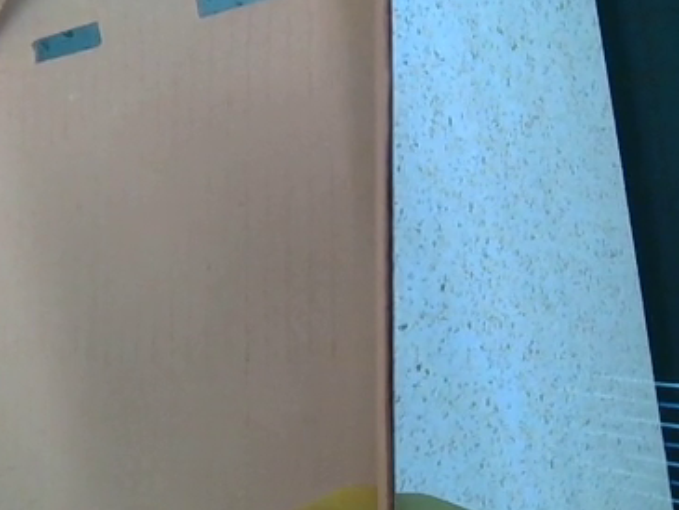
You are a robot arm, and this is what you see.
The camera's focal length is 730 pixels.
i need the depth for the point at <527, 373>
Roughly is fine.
Around 37 cm.
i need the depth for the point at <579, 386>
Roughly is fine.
Around 42 cm.
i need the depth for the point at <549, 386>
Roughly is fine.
Around 39 cm.
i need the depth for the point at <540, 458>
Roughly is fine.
Around 38 cm.
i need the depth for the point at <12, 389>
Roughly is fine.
Around 16 cm.
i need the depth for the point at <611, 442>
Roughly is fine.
Around 45 cm.
